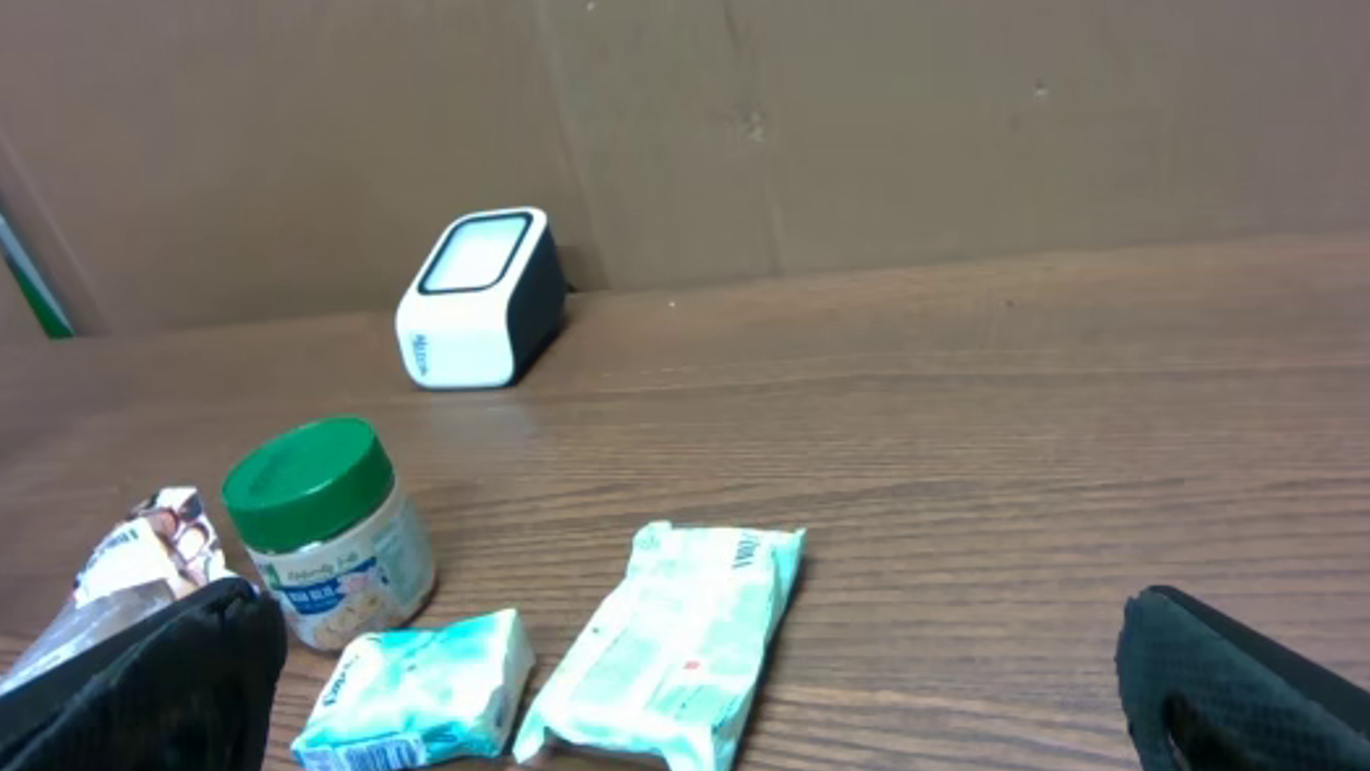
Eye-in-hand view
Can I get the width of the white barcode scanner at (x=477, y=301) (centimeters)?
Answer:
11.9 centimeters
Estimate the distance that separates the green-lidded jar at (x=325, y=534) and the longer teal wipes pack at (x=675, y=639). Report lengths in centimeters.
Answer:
15.3 centimeters
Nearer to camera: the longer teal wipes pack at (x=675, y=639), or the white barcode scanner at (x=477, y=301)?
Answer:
the longer teal wipes pack
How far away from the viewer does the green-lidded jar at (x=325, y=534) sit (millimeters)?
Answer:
348 millimeters
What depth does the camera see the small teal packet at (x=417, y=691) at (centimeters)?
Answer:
30.4 centimeters
